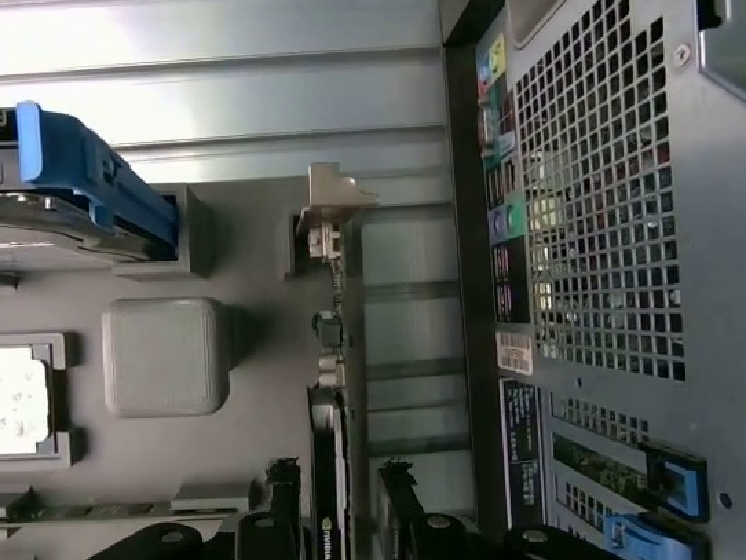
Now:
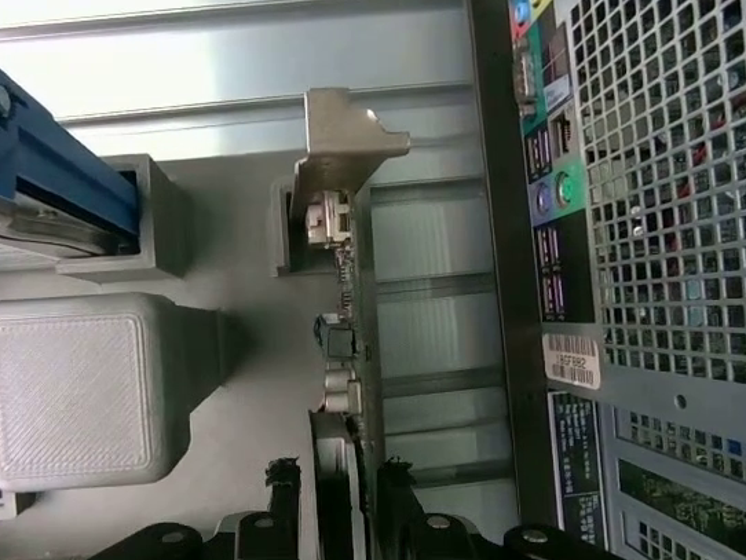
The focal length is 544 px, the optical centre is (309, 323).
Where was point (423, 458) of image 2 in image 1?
[400, 431]
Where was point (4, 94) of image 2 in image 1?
[111, 162]
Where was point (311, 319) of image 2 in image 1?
[310, 315]
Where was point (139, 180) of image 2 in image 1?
[178, 203]
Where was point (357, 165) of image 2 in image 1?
[343, 210]
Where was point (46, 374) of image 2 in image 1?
[147, 344]
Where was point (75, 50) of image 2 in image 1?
[122, 89]
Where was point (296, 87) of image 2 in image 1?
[300, 125]
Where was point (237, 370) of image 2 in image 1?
[249, 355]
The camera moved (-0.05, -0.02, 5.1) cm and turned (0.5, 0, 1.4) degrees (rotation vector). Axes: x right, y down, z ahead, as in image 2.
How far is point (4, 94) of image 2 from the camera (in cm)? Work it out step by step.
Same point in image 1: (111, 162)
Lens distortion: small
Corrected for the turn = (111, 162) rotated by (-0.5, 0, -1.4) degrees = (108, 172)
Parallax in x = 108 - 4 = 104 px
Pixels from centre = 108 - 309 = -201 px
Depth = (focal length * move right - pixels from centre * move ahead) / parallax = (544 * (-0.05) - (-201) * 5.1) / 104 = (-27.2 - (-1025.1)) / 104 = 997.9 / 104 = 9.6 cm
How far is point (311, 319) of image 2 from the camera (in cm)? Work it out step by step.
Same point in image 1: (310, 315)
Lens distortion: small
Corrected for the turn = (310, 315) rotated by (-0.5, 0, -1.4) degrees = (310, 320)
Parallax in x = 310 - 311 = -1 px, too small to triangulate
Estimated depth: about 22.0 cm
